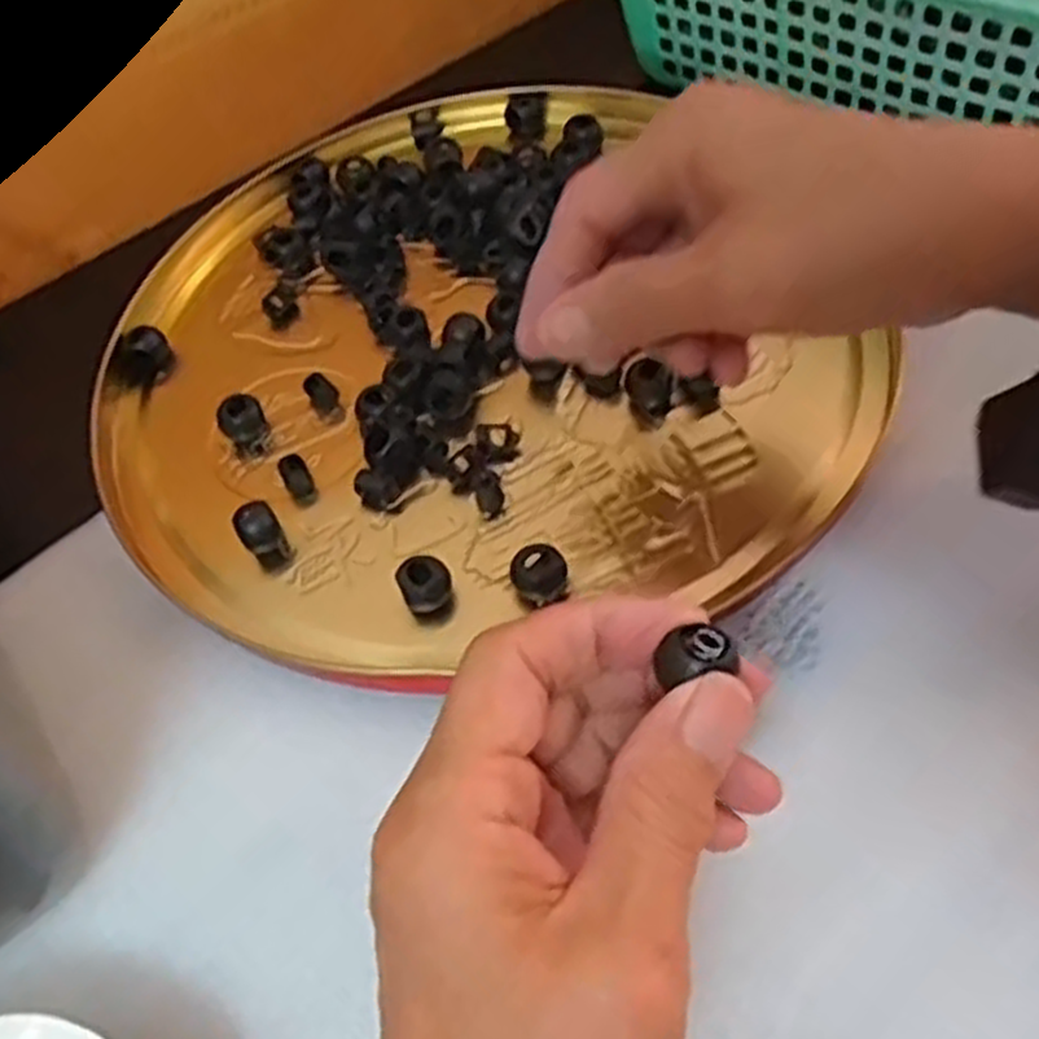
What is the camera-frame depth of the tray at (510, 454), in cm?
38.6
